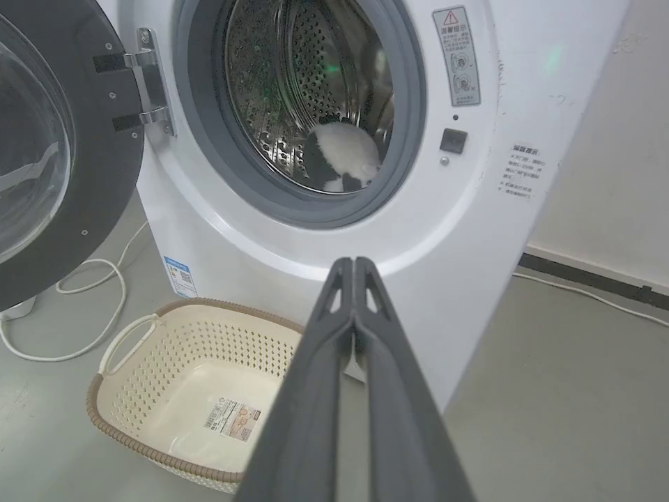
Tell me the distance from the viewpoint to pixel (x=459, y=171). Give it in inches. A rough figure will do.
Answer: That's 13 in.
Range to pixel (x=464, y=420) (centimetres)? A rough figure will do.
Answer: Approximately 59 cm.
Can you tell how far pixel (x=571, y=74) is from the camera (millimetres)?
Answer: Estimated at 244 mm.
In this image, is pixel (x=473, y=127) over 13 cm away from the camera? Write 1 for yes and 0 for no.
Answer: 1
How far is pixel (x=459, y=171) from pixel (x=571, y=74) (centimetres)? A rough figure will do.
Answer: approx 12 cm
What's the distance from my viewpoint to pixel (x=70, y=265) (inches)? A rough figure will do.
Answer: Pixel (x=70, y=265) sits about 19 in away.
